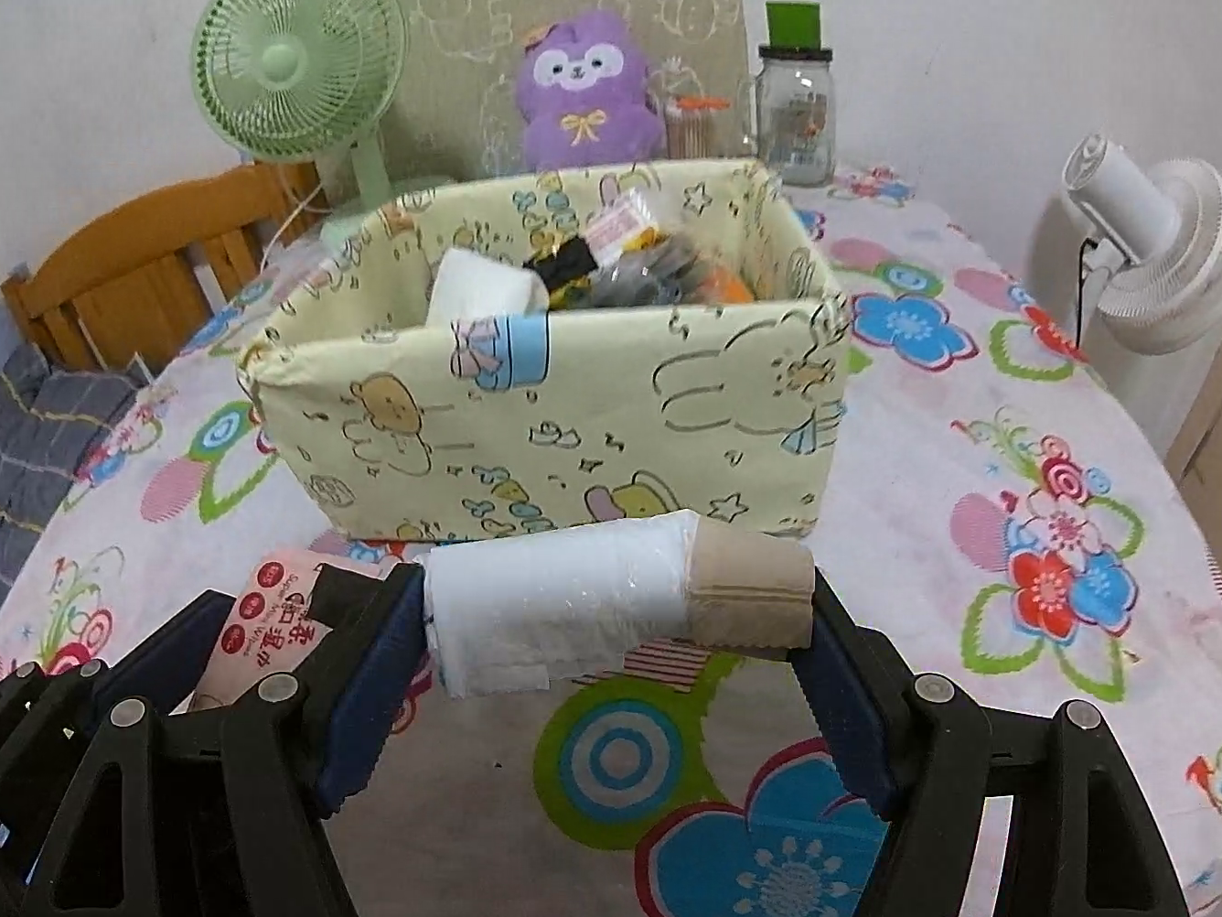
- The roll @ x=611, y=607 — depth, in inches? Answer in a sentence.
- Relative to the camera, the roll @ x=611, y=607 sits at a depth of 4.1 in.
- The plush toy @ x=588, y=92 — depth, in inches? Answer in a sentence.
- Relative to the camera, the plush toy @ x=588, y=92 sits at a depth of 18.6 in.
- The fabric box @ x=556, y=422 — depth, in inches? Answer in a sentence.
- Relative to the camera, the fabric box @ x=556, y=422 sits at a depth of 6.4 in.
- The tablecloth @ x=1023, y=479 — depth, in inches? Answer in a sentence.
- Relative to the camera, the tablecloth @ x=1023, y=479 sits at a depth of 7.9 in.
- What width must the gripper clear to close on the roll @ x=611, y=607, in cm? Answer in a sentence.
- The breadth of the roll @ x=611, y=607 is about 2.7 cm.
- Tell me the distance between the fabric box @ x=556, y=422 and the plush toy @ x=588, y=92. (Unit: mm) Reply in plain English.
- Straight-line distance, the fabric box @ x=556, y=422 to the plush toy @ x=588, y=92: 443 mm.
